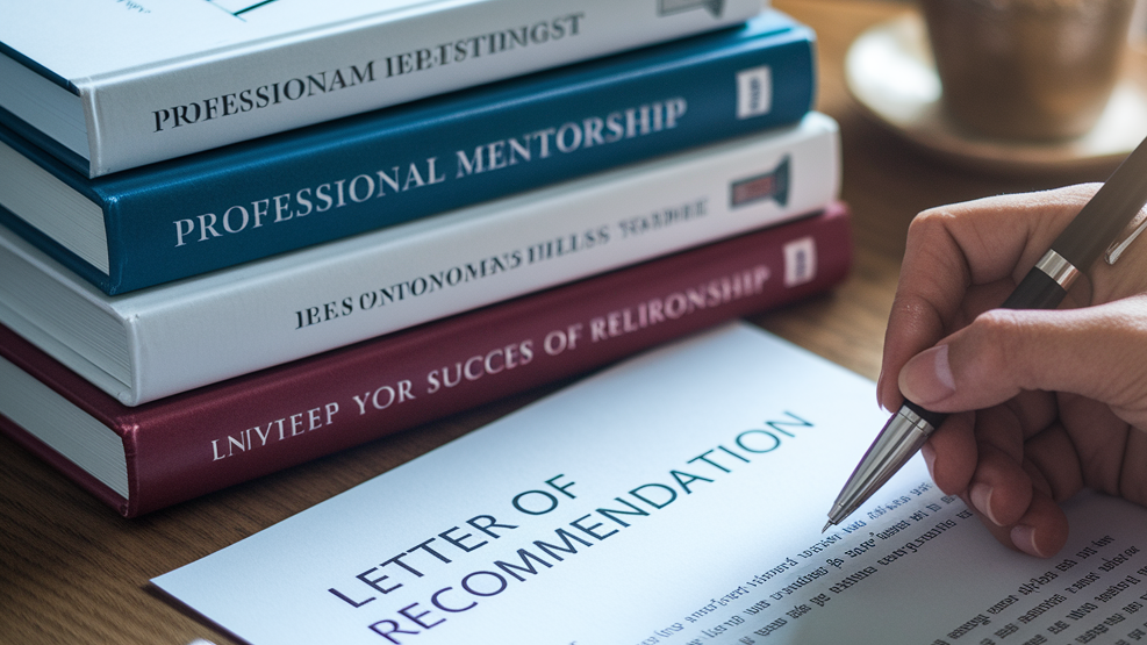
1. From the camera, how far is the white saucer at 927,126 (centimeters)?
65.2 centimetres
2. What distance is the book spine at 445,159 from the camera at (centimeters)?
50.2 centimetres
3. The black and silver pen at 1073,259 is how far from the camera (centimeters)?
48.0 centimetres
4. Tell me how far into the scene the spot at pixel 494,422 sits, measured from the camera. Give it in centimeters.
51.8 centimetres
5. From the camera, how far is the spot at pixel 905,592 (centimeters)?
45.7 centimetres
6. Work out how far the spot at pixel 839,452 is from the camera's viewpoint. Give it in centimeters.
50.7 centimetres
